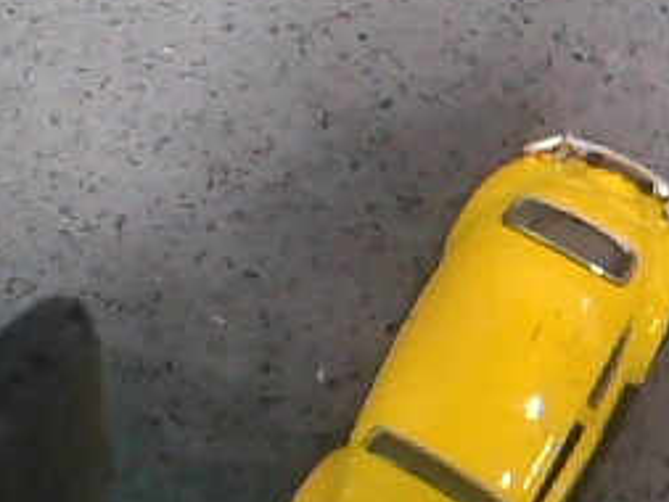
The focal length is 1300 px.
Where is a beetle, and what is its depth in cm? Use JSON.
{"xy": [493, 421], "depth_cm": 22.8}
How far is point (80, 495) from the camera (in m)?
0.12
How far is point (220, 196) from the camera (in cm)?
28.6
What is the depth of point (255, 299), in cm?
27.8
